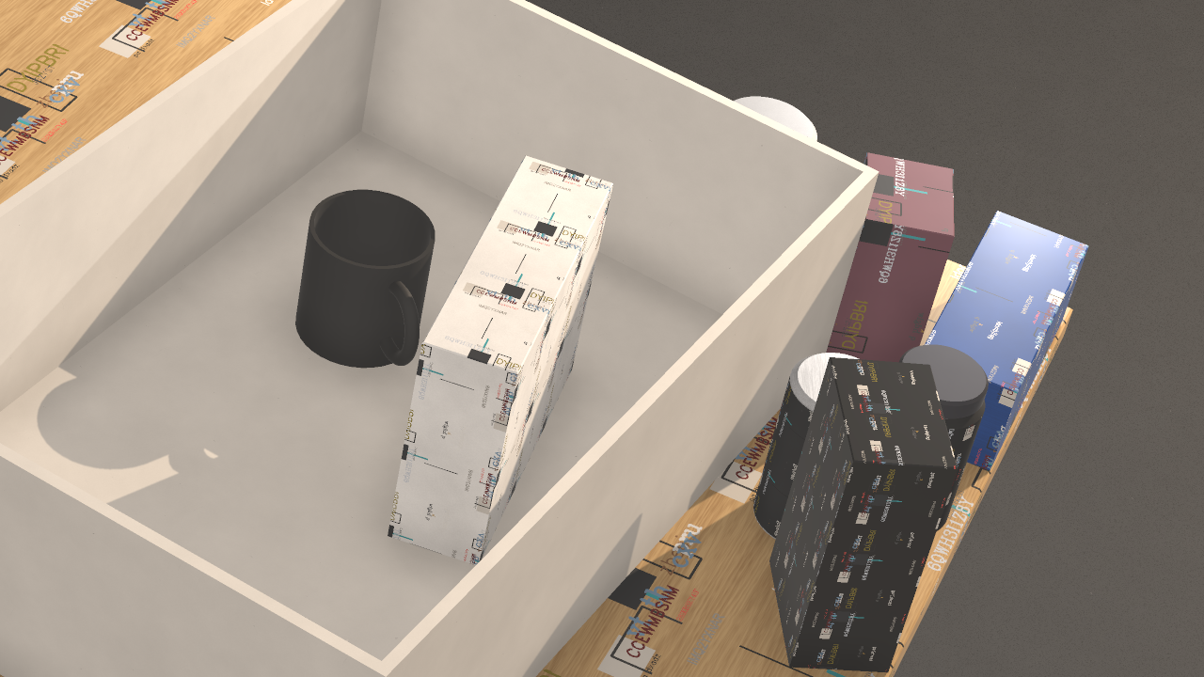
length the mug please Around 0.12 m.
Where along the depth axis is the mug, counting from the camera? Around 1.96 m.
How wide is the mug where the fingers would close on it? Around 0.08 m.
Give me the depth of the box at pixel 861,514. Around 1.78 m.
